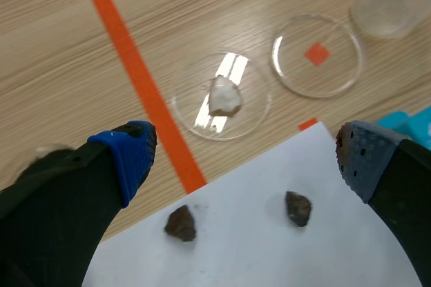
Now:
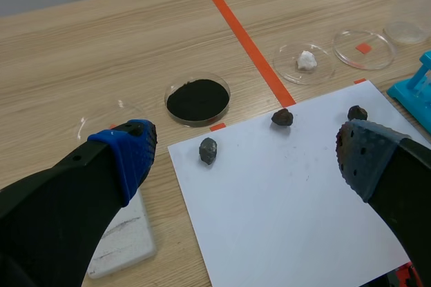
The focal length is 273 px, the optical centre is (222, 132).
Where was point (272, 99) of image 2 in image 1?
[170, 178]
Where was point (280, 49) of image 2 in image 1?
[185, 69]
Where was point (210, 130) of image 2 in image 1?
hidden
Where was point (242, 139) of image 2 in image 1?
[123, 268]
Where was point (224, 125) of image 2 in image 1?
hidden
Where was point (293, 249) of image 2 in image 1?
out of view
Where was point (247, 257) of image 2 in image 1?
out of view
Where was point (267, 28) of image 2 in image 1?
[166, 24]
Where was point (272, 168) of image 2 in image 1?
out of view
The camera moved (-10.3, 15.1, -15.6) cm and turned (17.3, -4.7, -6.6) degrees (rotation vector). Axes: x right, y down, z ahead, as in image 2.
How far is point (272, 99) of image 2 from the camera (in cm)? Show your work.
Same point in image 1: (170, 178)
Lens distortion: small
Without the rotation = (170, 178) rotated by (-17.3, 4.7, 6.6) degrees = (179, 263)
Shift in y = 263 − 99 = 164 px
Pixels from centre = 263 − 132 = 131 px
Depth = (focal length × move down − pixels from centre × move ahead) ÷ shift = (273 × 15.1 − 131 × (-15.6)) ÷ 164 = (4122.3 − (-2043.6)) ÷ 164 = 6165.9 ÷ 164 = 37.6 cm
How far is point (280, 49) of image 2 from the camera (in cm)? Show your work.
Same point in image 1: (185, 69)
Lens distortion: small
Without the rotation = (185, 69) rotated by (-17.3, 4.7, 6.6) degrees = (211, 150)
Shift in y = 150 − 49 = 101 px
Pixels from centre = 150 − 132 = 18 px
Depth = (focal length × move down − pixels from centre × move ahead) ÷ shift = (273 × 15.1 − 18 × (-15.6)) ÷ 101 = (4122.3 − (-280.8)) ÷ 101 = 4403.1 ÷ 101 = 43.6 cm
